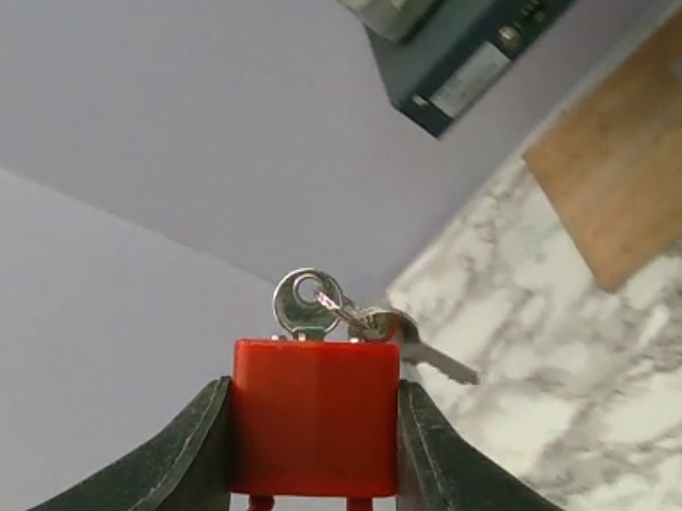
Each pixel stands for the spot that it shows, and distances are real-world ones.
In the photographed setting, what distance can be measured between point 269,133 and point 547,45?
314 mm

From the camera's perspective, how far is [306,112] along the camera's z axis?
2.443 feet

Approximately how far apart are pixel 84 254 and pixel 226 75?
0.732 feet

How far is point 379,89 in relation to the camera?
2.457ft

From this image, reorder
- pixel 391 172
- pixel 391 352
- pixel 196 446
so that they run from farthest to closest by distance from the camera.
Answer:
1. pixel 391 172
2. pixel 391 352
3. pixel 196 446

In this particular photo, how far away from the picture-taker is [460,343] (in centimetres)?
78.1

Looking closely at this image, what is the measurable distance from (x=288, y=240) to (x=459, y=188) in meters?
0.218

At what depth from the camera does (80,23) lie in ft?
2.083

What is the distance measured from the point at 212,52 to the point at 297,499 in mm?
426

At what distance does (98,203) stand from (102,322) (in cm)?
17.9

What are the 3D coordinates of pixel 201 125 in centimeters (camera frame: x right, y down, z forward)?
(-14.2, -13.2, 72.4)

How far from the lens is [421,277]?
0.878m

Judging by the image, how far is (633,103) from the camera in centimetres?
71.4

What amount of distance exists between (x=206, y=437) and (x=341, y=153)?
69.5 centimetres

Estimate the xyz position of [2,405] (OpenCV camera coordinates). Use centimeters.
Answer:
(-24.0, 10.6, 48.6)

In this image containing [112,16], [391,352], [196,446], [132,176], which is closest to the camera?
[196,446]

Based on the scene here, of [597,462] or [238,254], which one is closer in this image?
[597,462]

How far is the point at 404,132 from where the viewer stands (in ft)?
2.588

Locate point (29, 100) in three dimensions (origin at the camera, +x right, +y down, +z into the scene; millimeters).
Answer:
(-292, -145, 663)

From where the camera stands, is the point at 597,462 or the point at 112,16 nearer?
the point at 597,462

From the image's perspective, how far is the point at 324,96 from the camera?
0.737 m

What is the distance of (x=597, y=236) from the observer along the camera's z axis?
679 millimetres
